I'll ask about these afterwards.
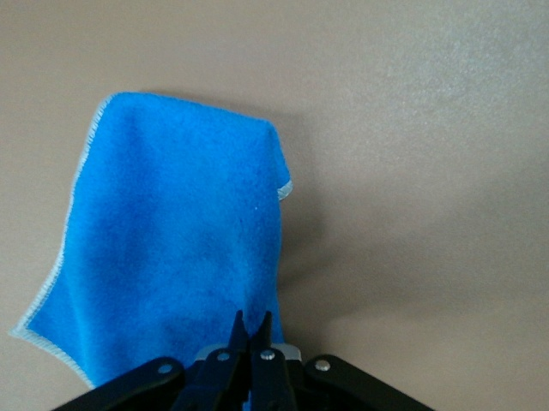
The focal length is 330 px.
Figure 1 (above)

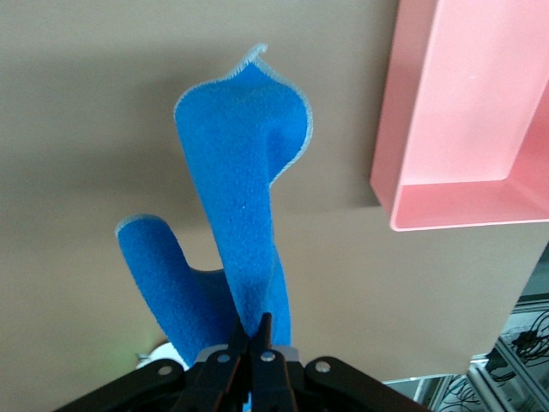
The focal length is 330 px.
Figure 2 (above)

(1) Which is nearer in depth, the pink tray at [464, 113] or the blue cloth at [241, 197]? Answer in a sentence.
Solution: That would be the blue cloth.
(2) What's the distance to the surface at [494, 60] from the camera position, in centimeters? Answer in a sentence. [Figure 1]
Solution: The depth is 14.7cm.
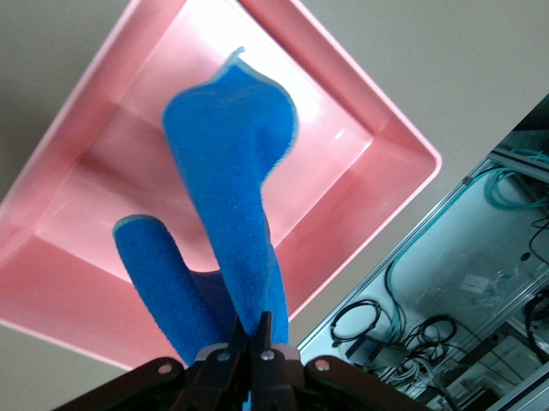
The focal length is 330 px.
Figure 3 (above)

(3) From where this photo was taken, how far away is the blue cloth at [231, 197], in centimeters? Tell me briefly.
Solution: Looks like 15.2cm.
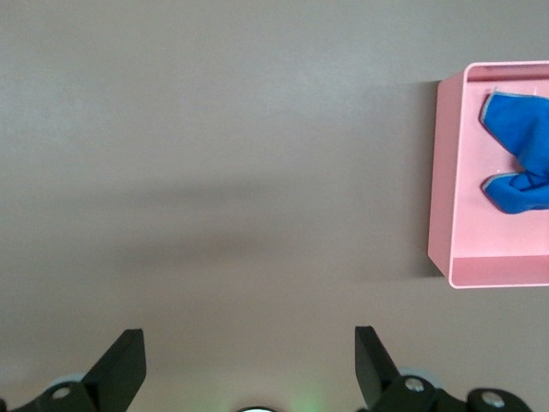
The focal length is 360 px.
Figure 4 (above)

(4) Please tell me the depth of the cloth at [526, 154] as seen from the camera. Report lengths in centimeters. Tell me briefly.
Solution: Depth: 56.1cm.
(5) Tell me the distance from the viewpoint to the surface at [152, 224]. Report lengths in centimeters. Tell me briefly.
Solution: Estimated at 62.4cm.
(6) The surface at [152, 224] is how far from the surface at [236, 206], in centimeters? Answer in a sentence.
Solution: My estimate is 15.2cm.
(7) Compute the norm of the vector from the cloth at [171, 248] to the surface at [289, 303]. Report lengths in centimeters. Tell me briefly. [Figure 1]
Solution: Around 6.9cm, point to point.
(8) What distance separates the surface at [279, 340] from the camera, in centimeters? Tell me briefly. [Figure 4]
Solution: 67.2cm, roughly.
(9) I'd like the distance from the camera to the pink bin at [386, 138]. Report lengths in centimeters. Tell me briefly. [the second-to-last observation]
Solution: Roughly 32.5cm.
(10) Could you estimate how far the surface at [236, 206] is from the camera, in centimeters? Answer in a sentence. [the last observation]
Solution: The surface at [236, 206] sits about 61.5cm away.
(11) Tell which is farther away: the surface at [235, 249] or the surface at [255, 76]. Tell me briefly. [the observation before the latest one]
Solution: Probably the surface at [255, 76].
